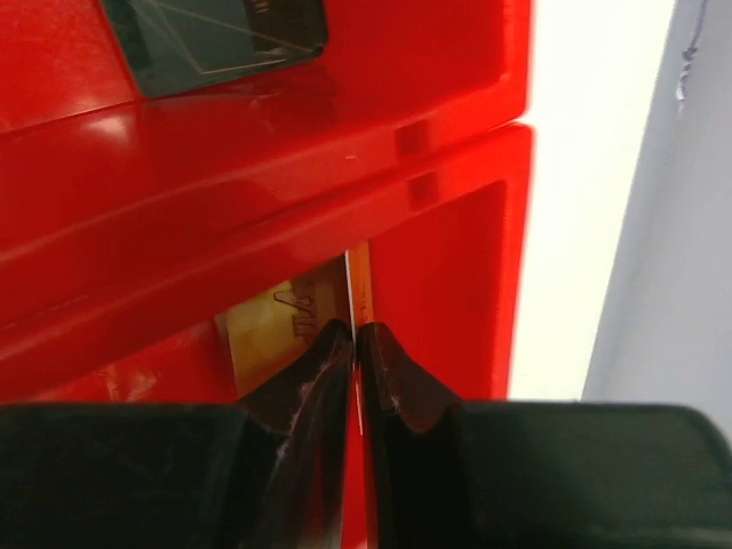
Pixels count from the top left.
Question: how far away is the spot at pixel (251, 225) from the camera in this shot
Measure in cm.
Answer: 7.4 centimetres

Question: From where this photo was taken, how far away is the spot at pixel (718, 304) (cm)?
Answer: 32.7 centimetres

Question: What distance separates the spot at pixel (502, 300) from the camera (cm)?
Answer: 12.2 centimetres

